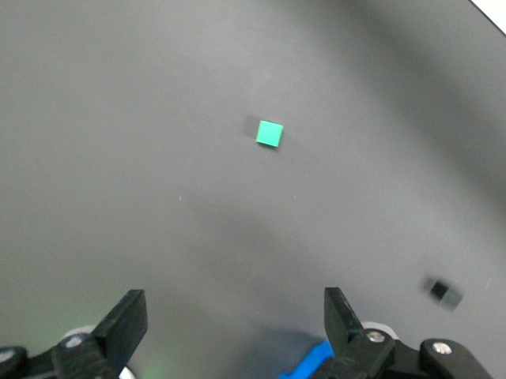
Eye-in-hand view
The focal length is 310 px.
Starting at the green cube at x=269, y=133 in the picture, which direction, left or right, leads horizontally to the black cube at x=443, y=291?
right
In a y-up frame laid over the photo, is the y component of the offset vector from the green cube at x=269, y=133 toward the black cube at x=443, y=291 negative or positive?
negative
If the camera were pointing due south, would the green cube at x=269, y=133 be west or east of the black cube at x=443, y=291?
east
